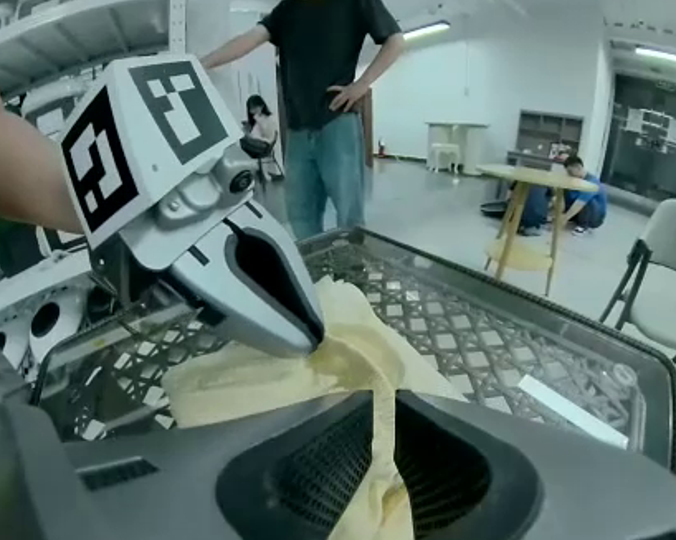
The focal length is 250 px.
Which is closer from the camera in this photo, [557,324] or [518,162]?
[557,324]

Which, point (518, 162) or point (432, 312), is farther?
point (518, 162)

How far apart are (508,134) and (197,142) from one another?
3.728 m

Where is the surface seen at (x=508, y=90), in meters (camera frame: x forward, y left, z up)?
(2.322, -2.121, 2.396)

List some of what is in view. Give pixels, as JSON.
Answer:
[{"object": "pants", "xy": [248, 380]}]

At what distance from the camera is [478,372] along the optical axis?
21.5 centimetres

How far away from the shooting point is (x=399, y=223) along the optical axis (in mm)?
2256

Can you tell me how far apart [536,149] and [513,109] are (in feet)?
2.061

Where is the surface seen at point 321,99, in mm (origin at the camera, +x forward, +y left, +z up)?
(796, 78, 605)

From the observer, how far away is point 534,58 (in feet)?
6.210

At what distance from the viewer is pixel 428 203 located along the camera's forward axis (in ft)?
8.294

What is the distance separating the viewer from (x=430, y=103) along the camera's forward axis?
327.7cm

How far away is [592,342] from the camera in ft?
0.634

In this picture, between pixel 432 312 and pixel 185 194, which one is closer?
pixel 185 194

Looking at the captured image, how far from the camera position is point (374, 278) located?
1.288 ft

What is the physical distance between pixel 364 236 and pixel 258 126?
2758 mm

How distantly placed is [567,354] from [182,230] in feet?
1.194

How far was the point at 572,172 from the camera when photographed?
65.50 inches
